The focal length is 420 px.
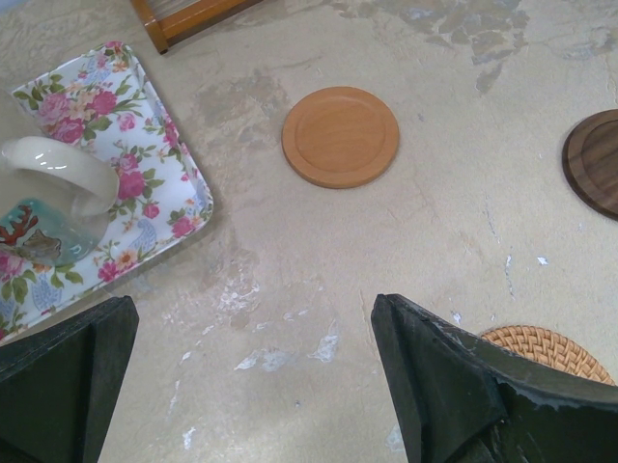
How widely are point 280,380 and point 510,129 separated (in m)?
0.251

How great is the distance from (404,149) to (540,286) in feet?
0.441

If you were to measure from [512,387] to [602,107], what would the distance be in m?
0.341

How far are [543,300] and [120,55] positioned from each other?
0.394 metres

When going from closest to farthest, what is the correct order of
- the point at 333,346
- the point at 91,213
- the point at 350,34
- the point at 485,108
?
the point at 91,213 → the point at 333,346 → the point at 485,108 → the point at 350,34

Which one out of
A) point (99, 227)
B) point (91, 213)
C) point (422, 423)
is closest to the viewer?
point (422, 423)

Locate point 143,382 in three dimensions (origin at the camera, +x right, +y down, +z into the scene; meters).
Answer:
(-0.113, 0.103, 0.273)

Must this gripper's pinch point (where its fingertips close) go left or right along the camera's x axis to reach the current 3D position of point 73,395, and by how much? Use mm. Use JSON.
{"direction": "left", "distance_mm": 40}

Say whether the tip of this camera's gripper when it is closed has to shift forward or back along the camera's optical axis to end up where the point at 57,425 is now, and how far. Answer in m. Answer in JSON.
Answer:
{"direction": "back", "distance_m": 0.055}

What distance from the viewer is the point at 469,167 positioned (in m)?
0.317

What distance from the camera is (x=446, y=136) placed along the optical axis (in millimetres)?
327

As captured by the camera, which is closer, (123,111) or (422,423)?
(422,423)

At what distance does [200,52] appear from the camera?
371 mm

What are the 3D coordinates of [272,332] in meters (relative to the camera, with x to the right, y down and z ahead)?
(-0.025, 0.069, 0.281)

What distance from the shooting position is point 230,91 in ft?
1.161

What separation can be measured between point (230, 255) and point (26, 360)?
22.0 centimetres

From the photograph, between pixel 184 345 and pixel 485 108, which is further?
pixel 485 108

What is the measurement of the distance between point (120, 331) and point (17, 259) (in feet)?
0.791

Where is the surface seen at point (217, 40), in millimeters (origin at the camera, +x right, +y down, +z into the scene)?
(-84, -175, 375)

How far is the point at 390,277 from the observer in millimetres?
291

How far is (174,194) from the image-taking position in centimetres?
31.8

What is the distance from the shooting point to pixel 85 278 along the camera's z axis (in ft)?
0.978

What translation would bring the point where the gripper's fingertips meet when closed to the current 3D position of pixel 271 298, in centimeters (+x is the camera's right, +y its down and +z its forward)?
(-0.7, 2.0, 14.2)

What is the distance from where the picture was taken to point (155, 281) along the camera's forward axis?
0.976 ft

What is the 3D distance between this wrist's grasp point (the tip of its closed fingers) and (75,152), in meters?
0.133

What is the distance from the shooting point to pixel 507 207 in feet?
0.999

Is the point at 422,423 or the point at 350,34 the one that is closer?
the point at 422,423
